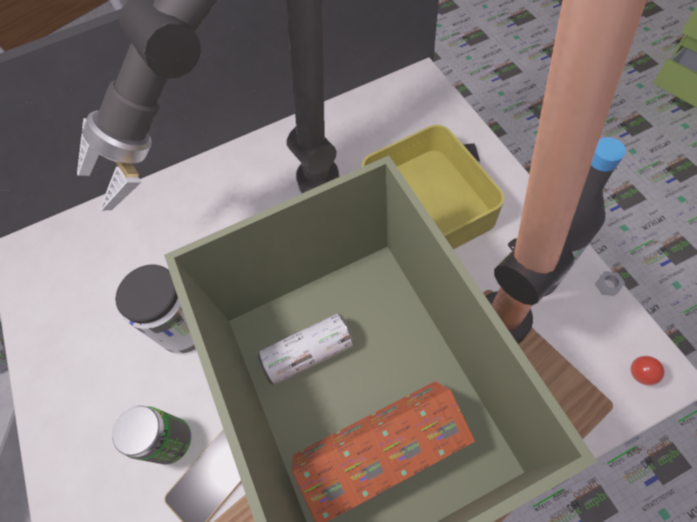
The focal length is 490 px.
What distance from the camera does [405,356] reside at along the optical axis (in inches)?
28.15

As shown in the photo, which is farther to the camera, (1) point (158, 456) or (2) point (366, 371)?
(2) point (366, 371)

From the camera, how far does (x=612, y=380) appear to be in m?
0.679

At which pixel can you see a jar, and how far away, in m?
[154,308], 0.628 m

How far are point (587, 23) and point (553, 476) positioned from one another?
36.7 cm

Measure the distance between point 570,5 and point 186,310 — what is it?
0.450m

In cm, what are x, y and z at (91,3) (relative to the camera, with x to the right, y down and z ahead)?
(-80.8, -81.3, 152.9)

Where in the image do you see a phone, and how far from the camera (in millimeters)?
(205, 484), 653 millimeters

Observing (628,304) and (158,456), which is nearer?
(158,456)

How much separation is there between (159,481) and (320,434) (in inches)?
9.04

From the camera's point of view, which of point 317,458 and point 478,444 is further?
point 478,444

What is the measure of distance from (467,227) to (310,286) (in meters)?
0.263

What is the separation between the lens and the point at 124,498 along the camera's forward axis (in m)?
0.661

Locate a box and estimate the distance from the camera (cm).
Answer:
(380,451), 58.6 cm

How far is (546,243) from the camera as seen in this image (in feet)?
1.573

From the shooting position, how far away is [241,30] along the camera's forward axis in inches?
30.02

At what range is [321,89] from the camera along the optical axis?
0.675 m

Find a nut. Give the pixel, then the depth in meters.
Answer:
(612,278), 0.739 meters

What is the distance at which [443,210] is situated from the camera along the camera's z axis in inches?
32.46

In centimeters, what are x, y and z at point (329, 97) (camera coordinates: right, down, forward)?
(-3.7, -32.4, 96.3)

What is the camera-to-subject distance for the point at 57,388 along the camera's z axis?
74.0 cm
